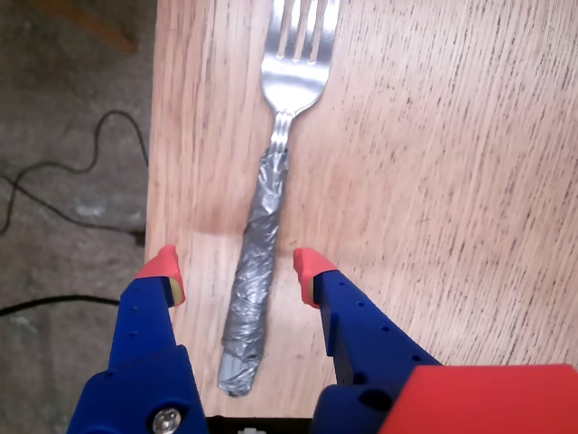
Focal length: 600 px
closer one (pixel (x=454, y=332), pixel (x=519, y=25)): pixel (x=519, y=25)
distance from camera to the silver fork at pixel (x=265, y=218) (mm): 211
pixel (x=237, y=226) z-depth (mm): 224
